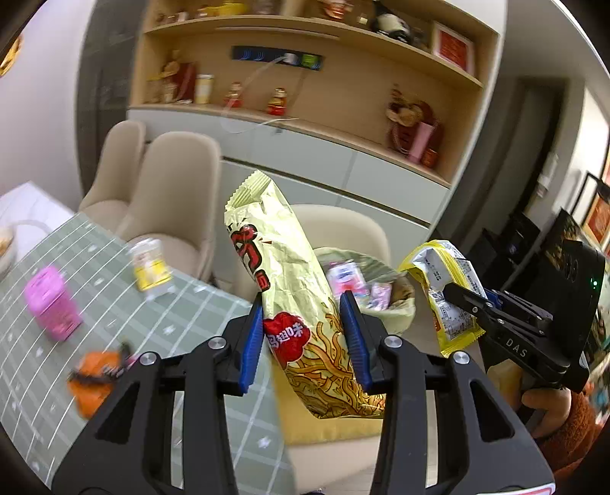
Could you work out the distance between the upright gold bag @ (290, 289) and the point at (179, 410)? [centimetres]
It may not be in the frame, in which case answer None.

~26.5 cm

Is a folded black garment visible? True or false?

false

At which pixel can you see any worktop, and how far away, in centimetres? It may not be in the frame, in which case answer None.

(114, 305), 29.1 cm

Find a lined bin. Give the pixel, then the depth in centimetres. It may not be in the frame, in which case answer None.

(397, 316), 35.2 cm

